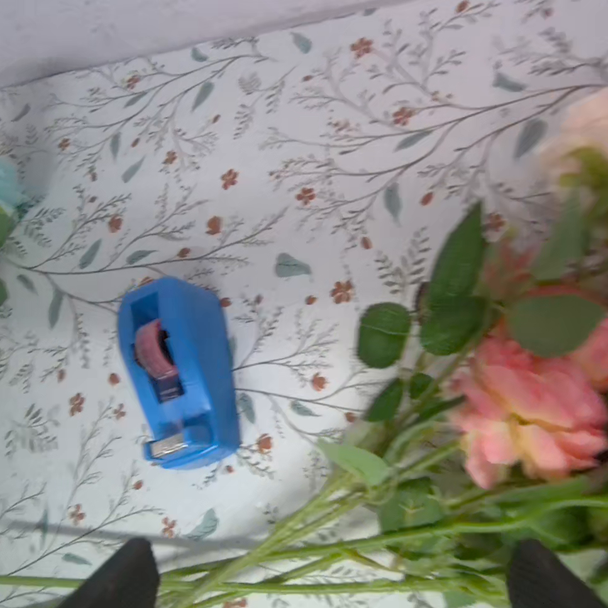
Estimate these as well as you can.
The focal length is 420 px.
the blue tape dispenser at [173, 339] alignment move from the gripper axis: Left: 106 millimetres; down: 42 millimetres
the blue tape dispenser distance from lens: 273 millimetres
